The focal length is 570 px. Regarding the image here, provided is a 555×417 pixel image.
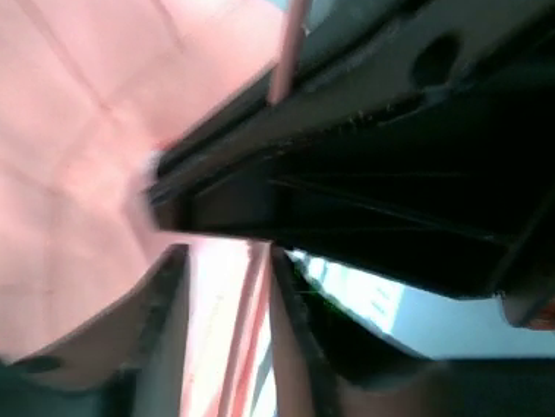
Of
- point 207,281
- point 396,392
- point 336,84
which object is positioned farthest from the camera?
point 207,281

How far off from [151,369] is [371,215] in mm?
71

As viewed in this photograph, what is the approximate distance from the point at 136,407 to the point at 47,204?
15.1cm

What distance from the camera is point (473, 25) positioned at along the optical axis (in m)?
0.09

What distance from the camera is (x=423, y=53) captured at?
9.8 centimetres

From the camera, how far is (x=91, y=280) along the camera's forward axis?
206 mm

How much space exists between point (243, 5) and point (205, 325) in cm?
14.0

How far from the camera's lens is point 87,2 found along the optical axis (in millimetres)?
194

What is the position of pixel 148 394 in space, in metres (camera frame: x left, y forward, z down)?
(0.017, 0.074, 0.024)

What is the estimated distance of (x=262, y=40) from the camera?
9.63 inches

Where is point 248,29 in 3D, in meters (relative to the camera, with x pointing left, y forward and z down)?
(0.013, 0.240, -0.076)

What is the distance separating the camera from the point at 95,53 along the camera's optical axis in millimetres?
200

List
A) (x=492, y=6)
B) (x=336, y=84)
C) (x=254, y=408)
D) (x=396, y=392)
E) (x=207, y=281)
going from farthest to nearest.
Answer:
(x=254, y=408) > (x=207, y=281) > (x=336, y=84) > (x=492, y=6) > (x=396, y=392)

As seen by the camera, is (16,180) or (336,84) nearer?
(336,84)

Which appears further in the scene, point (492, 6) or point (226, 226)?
point (226, 226)

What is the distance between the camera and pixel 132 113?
0.22m

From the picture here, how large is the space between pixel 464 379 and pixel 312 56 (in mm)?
96

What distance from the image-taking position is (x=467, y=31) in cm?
9.0

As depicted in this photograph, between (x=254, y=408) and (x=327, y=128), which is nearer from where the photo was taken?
(x=327, y=128)

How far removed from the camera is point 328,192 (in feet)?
0.42

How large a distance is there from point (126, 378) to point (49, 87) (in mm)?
153

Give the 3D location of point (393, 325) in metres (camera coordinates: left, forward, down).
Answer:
(-0.075, 0.386, 0.077)

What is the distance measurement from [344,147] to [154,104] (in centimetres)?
12.2
